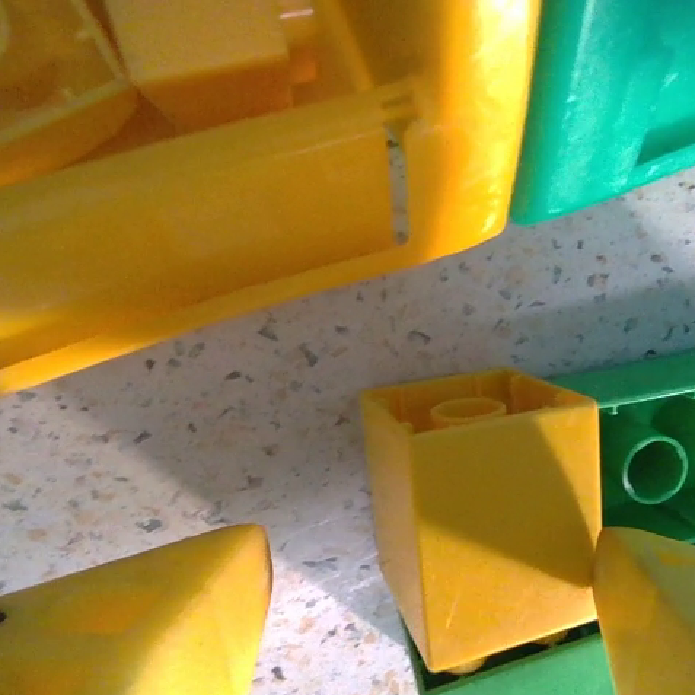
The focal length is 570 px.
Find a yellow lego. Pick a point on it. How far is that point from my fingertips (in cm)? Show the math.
Where the fingertips would meet: at (430, 557), depth ≈ 9.3 cm
Yellow lego: at (485, 466), depth ≈ 8.5 cm
Ahead = object depth - fingertip depth = 8.5 - 9.3 = -0.8 cm
Right of the fingertips ≈ 0.8 cm
Down from the fingertips ≈ -1.7 cm
Total distance = √(ahead² + right² + down²) = √((-0.8)² + 0.8² + (-1.7)²) = 2.0 cm
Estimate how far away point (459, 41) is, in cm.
5.3
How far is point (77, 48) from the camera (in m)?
0.071
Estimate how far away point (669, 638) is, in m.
0.065
